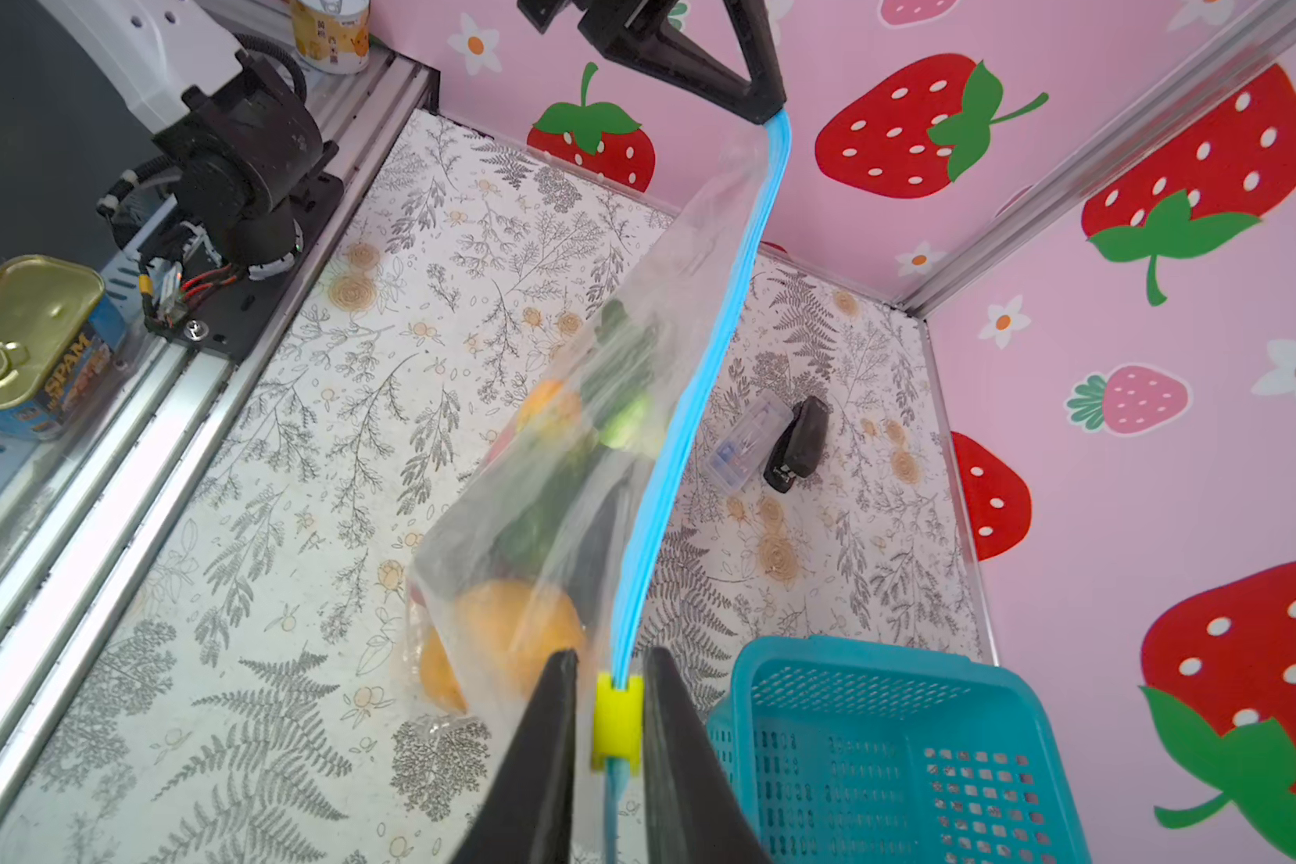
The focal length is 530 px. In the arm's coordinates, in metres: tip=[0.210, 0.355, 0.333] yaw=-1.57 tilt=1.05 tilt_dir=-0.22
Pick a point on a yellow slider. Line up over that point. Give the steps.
Yellow slider: at (616, 718)
Spot straight below the gripper: (603, 682)
Error right in the picture ≈ -0.001 m
Error up in the picture ≈ -0.005 m
Picture right, in the arm's axes = (cos(yaw), sin(yaw)) = (cos(-1.57), sin(-1.57)) = (0.001, -1.000)
Picture up, in the arm's axes = (-sin(yaw), cos(yaw)) = (1.000, 0.001)
Move = error right × picture right + error up × picture up = -0.001 × (0.001, -1.000) + (-0.005) × (1.000, 0.001) = (-0.005, 0.001) m
Target = tip + move = (0.210, 0.355) + (-0.005, 0.001) = (0.205, 0.356) m
Length of the move = √((-0.005)² + 0.001²) = 0.005 m
Already lined up (within 0.02 m)? 0.005 < 0.02, so yes
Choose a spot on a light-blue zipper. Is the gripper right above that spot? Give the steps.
Light-blue zipper: at (705, 377)
Spot straight below the gripper: (603, 682)
Error right in the picture ≈ 0.021 m
Error up in the picture ≈ 0.059 m
Picture right, in the arm's axes = (cos(yaw), sin(yaw)) = (cos(-1.57), sin(-1.57)) = (0.001, -1.000)
Picture up, in the arm's axes = (-sin(yaw), cos(yaw)) = (1.000, 0.001)
Move = error right × picture right + error up × picture up = 0.021 × (0.001, -1.000) + 0.059 × (1.000, 0.001) = (0.059, -0.021) m
Target = tip + move = (0.210, 0.355) + (0.059, -0.021) = (0.269, 0.334) m
Length of the move = √(0.059² + (-0.021)²) = 0.063 m
Lined up (within 0.02 m)? 0.063 ≥ 0.02, so no
